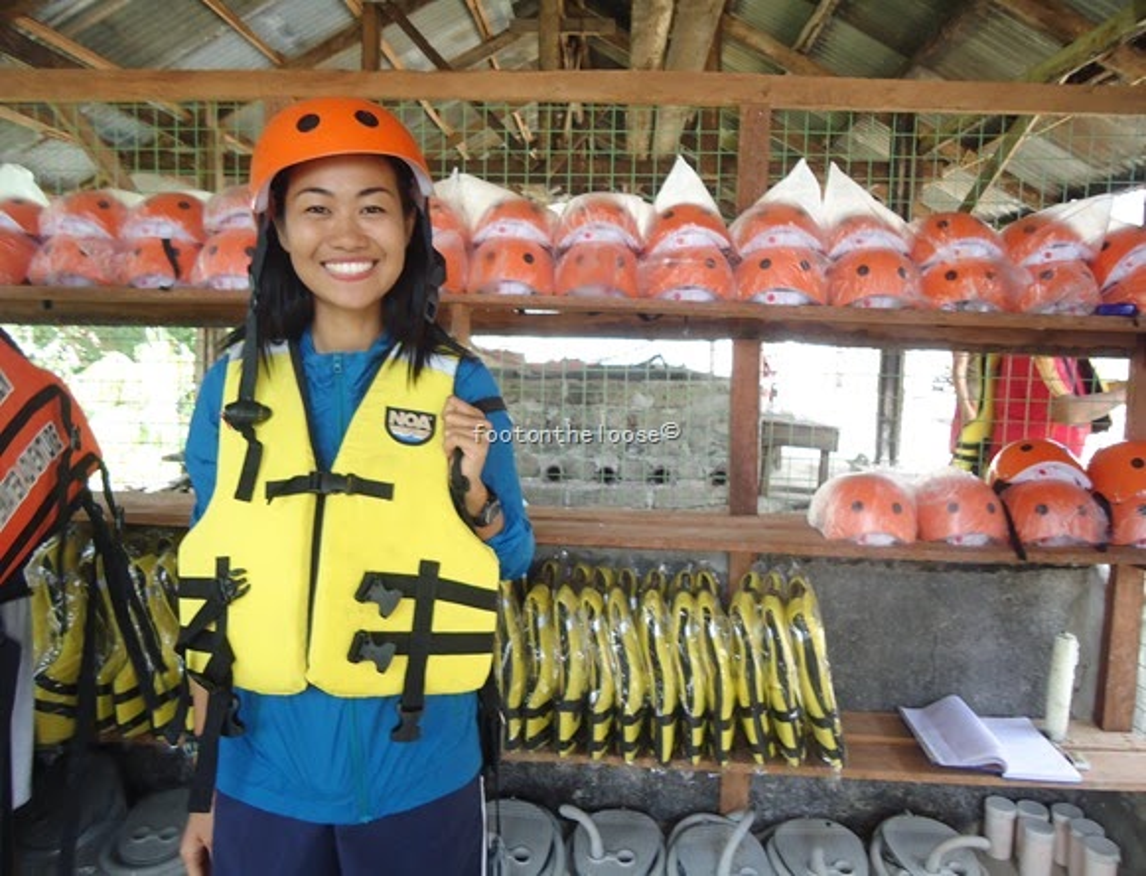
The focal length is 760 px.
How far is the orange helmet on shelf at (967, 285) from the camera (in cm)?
221.9
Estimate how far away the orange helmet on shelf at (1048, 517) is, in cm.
224.4
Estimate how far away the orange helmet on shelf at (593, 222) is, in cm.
230.9
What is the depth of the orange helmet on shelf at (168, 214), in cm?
233.6
